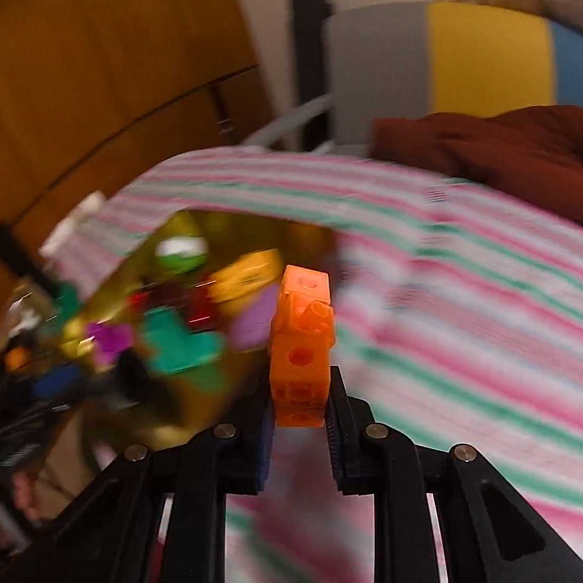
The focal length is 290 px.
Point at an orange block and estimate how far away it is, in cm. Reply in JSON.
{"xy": [303, 341], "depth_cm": 9.9}
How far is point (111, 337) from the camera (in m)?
0.280
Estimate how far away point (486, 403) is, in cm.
17.7
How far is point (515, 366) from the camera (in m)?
0.187
